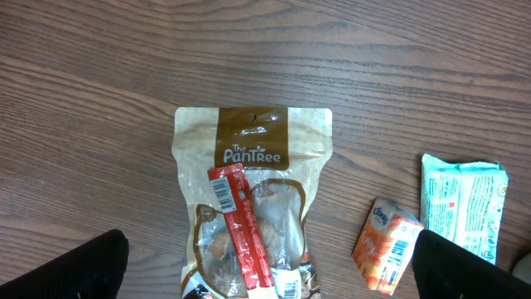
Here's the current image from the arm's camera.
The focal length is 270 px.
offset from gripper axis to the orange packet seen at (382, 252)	right 0.106 m, then down 0.119 m
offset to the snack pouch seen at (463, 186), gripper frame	right 0.190 m, then down 0.073 m, then forward 0.146 m
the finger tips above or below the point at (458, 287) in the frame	above
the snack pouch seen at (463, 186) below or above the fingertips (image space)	above
